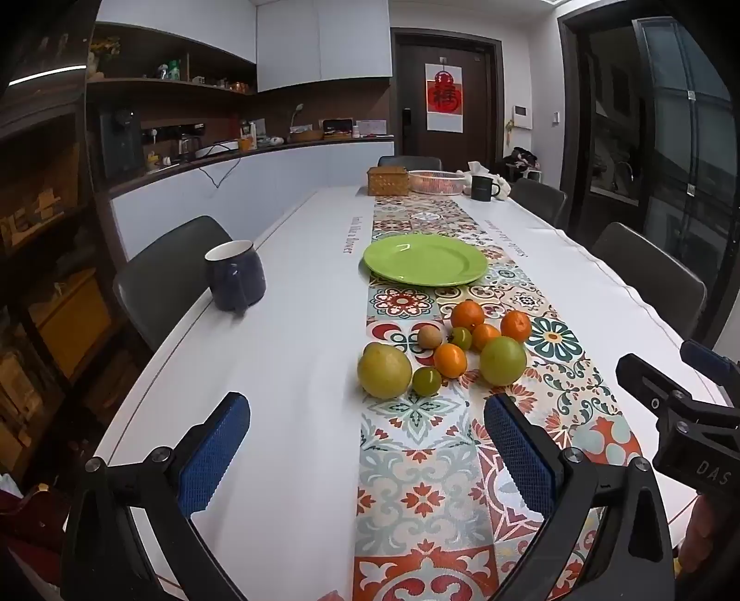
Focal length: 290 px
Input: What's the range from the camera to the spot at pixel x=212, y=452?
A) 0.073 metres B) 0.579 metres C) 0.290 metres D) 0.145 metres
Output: A
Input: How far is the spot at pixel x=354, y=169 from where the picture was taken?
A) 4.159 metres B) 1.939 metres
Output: B
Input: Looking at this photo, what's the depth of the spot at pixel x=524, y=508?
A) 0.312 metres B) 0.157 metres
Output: B
